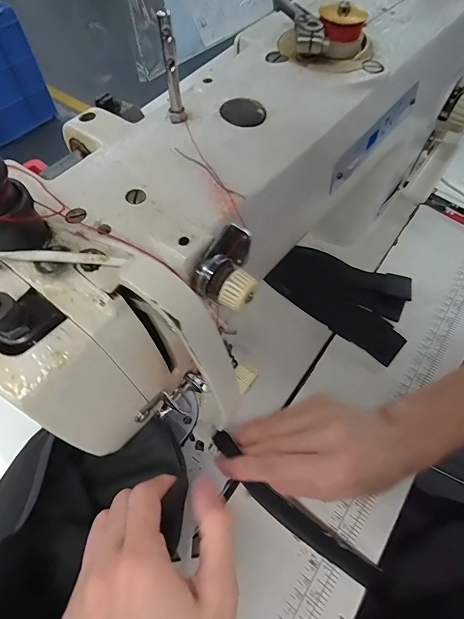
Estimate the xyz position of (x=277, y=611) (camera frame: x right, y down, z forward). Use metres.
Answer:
(0.032, 0.210, 0.243)

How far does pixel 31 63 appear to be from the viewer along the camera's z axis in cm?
166.6

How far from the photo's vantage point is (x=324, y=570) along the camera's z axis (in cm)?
25.4

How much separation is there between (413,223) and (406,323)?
139 mm

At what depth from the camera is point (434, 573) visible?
0.359 m

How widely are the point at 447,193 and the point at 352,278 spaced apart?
19.0 centimetres

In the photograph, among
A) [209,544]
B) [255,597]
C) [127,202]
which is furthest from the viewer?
[255,597]

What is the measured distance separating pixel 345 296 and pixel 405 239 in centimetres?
11.4

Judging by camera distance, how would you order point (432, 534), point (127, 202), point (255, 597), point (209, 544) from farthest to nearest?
point (432, 534) → point (255, 597) → point (209, 544) → point (127, 202)

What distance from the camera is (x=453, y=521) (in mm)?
419

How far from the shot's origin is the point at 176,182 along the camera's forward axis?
0.135 m

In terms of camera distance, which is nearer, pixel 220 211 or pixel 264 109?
pixel 220 211

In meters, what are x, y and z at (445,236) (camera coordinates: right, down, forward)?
(0.253, -0.086, 0.413)

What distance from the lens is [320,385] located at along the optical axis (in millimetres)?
324

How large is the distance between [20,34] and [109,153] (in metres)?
2.080

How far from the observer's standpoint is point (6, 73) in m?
1.607

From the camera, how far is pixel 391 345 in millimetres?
335

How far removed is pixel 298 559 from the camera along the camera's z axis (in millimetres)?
256

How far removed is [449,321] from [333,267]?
12.8 centimetres

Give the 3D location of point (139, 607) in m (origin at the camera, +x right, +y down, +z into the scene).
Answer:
(-0.040, 0.130, 0.152)

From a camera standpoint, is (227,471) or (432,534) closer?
(227,471)

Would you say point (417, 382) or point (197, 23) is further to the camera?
point (197, 23)

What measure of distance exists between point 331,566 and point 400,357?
18.5 cm
